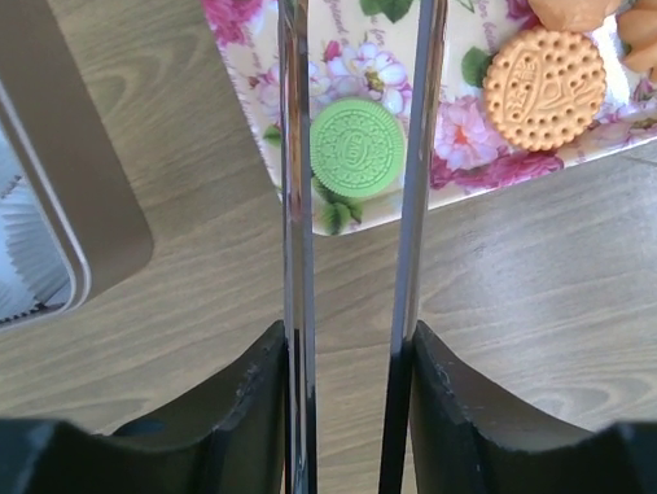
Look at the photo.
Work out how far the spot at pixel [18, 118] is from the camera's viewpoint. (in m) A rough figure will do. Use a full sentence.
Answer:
From the viewpoint of this photo, the spot at pixel [18, 118] is 0.22 m away.
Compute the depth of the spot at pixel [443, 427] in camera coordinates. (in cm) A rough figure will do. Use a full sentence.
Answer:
Seen from the camera, the spot at pixel [443, 427] lies at a depth of 8 cm.
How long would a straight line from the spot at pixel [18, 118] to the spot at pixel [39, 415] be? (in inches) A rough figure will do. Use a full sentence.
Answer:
Measured point to point, the spot at pixel [18, 118] and the spot at pixel [39, 415] are 9 in apart.
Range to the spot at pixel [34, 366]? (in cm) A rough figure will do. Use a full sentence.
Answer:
The camera sees the spot at pixel [34, 366] at a depth of 33 cm.
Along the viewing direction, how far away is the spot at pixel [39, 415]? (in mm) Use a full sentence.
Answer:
In this image, the depth of the spot at pixel [39, 415] is roughly 346 mm.
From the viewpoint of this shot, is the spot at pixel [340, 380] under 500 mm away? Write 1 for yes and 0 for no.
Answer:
1
